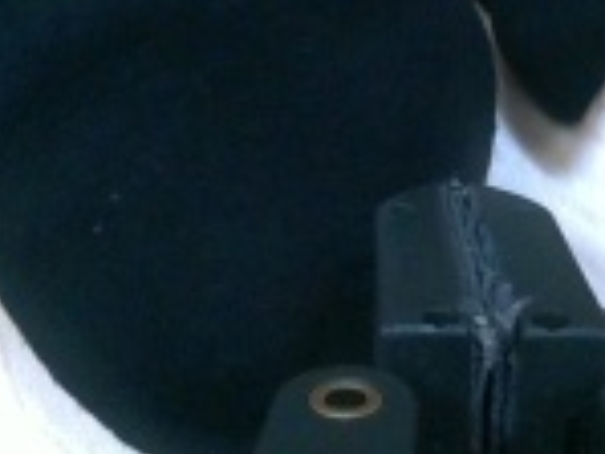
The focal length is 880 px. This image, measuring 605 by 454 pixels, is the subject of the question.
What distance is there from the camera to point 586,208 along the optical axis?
159 millimetres

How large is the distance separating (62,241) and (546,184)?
0.088m

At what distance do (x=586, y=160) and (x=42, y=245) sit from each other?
10.1cm

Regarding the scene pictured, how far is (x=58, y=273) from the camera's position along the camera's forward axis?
0.521 feet

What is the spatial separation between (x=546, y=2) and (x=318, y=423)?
119 mm

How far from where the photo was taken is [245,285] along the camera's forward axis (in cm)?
14.9

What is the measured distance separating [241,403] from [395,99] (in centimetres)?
5.9

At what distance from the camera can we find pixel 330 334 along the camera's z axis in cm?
14.6

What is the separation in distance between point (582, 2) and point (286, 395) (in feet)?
0.386

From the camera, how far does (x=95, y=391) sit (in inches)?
6.16

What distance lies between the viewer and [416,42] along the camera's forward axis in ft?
0.522

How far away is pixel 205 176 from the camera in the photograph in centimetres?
15.5

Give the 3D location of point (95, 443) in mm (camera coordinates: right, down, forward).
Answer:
(-36, 39, 160)

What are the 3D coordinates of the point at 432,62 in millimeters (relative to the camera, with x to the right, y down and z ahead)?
(24, -30, 159)

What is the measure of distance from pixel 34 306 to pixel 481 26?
0.324 ft

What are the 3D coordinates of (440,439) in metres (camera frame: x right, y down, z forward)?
(0.013, 0.020, 0.081)

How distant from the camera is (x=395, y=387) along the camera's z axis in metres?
0.075

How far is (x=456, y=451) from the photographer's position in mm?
81
